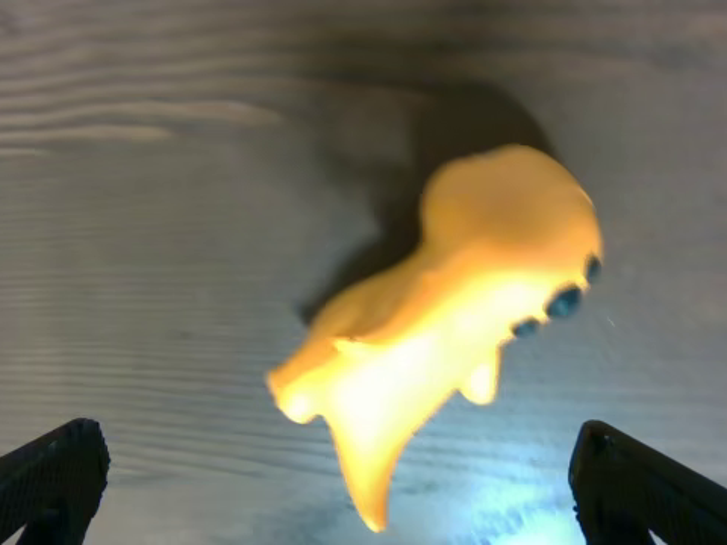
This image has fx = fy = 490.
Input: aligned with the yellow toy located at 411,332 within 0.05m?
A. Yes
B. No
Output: A. Yes
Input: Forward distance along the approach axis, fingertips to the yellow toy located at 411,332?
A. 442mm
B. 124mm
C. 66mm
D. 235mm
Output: C. 66mm
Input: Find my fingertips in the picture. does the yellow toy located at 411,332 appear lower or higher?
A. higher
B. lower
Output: A. higher
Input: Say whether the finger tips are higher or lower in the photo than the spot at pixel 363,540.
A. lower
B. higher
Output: B. higher
